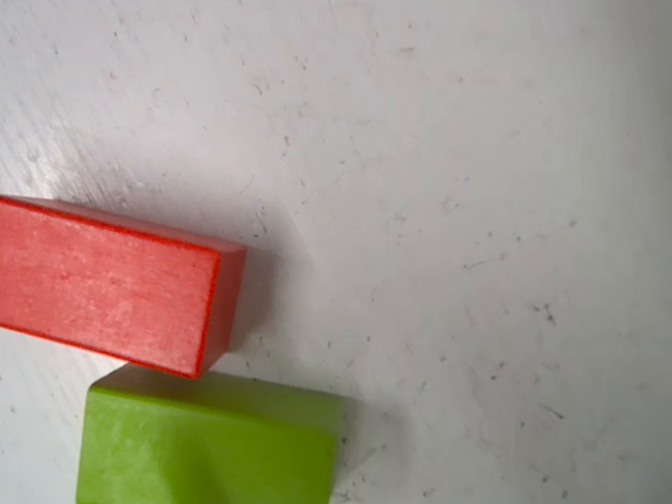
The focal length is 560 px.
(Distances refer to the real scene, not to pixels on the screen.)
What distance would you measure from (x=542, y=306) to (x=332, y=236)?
0.188ft

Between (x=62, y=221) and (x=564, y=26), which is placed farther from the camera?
(x=564, y=26)

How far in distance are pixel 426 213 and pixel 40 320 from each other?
0.331 ft

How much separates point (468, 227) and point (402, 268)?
0.019 meters

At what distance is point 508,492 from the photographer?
152 mm

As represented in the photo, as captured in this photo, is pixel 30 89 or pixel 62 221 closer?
pixel 62 221

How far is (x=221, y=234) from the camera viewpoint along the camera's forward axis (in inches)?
6.02

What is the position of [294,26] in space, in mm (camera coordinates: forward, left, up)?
(151, 12, 55)

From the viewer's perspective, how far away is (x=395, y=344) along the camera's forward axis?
15.2cm

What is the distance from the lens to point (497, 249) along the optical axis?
150 mm

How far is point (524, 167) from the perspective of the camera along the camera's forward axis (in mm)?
150

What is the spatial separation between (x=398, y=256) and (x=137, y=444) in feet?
0.263

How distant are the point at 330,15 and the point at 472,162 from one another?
2.03 inches

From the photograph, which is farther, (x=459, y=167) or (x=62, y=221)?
(x=459, y=167)

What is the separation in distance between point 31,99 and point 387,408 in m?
0.129

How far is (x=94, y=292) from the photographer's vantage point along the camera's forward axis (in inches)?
4.99

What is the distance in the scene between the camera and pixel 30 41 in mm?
153

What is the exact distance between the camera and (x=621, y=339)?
14.9 centimetres

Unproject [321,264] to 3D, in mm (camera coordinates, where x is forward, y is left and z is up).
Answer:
(152, 4, -4)

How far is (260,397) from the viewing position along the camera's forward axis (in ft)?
0.462

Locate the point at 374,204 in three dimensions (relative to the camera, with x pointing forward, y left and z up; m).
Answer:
(0.151, -0.010, 0.011)
